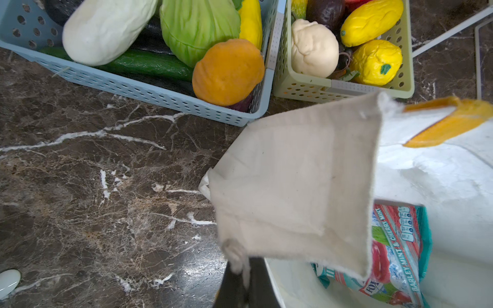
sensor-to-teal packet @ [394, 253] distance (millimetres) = 212
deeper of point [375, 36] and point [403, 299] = point [375, 36]
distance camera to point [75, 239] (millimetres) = 236
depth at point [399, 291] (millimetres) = 204
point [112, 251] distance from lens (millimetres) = 242
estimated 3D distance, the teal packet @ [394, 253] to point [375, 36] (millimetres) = 299
